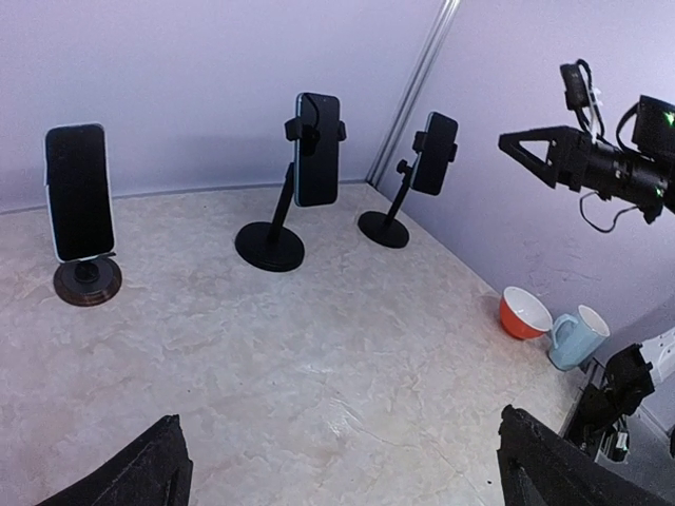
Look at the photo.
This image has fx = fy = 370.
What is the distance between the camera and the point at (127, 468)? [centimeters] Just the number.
6.3

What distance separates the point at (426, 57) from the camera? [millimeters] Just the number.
831

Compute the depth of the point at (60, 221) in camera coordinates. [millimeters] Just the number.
321

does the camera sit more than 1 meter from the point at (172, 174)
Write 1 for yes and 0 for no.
0

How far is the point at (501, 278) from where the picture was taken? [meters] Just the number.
0.819

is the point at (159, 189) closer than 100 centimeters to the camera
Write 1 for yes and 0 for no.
1

